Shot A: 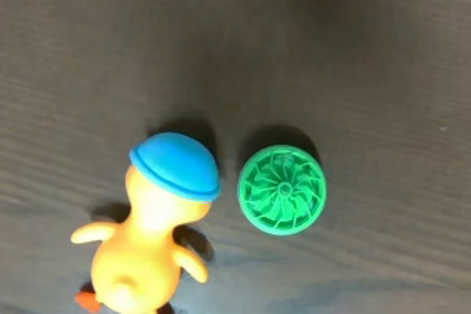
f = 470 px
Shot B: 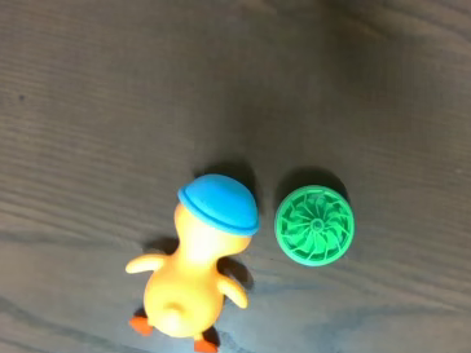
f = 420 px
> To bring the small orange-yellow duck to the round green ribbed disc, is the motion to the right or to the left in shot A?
right
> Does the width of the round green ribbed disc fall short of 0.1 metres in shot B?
yes
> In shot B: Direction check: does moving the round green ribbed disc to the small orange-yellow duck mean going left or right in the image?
left
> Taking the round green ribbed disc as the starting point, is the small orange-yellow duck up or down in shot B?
down
